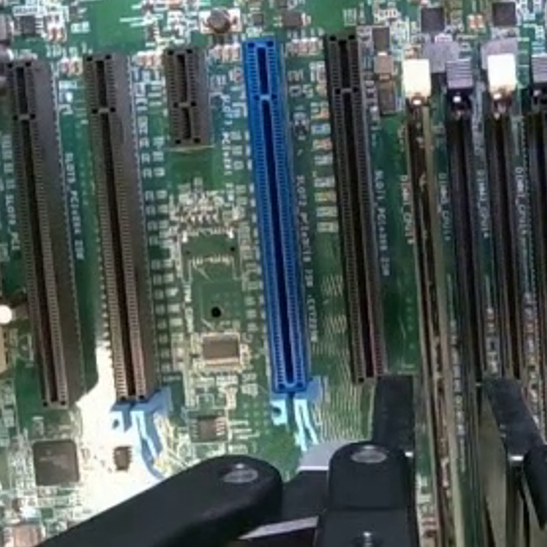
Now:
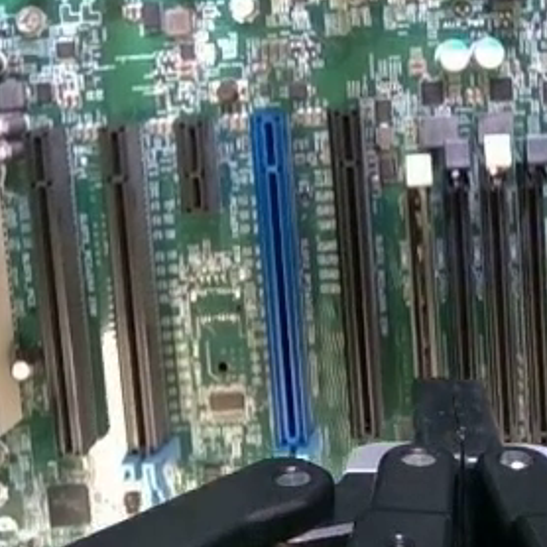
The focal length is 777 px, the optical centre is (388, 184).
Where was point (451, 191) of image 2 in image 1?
[453, 120]
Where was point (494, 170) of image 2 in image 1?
[498, 94]
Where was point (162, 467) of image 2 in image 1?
[152, 416]
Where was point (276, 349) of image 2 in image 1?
[272, 290]
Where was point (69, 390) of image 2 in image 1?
[55, 339]
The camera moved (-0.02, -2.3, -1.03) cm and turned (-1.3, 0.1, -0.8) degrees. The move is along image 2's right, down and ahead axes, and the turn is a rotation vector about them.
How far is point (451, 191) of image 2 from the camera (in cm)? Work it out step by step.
Same point in image 1: (453, 120)
Lens distortion: small
Corrected for the turn = (453, 120) rotated by (1.3, -0.1, 0.8) degrees = (453, 103)
Shift in y = 103 - 191 = -88 px
Pixels from centre = 103 - 184 = -81 px
Depth = (focal length * move down - pixels from centre * move ahead) / shift = (777 * (-2.3) - (-81) * (-1.03)) / (-88) = (-1787.1 - 83.43) / (-88) = -1870.53 / (-88) = 21.3 cm
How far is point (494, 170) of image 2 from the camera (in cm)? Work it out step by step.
Same point in image 1: (498, 94)
Lens distortion: small
Corrected for the turn = (498, 94) rotated by (1.3, -0.1, 0.8) degrees = (498, 78)
Shift in y = 78 - 170 = -92 px
Pixels from centre = 78 - 184 = -106 px
Depth = (focal length * move down - pixels from centre * move ahead) / shift = (777 * (-2.3) - (-106) * (-1.03)) / (-92) = (-1787.1 - 109.18) / (-92) = -1896.28 / (-92) = 20.6 cm
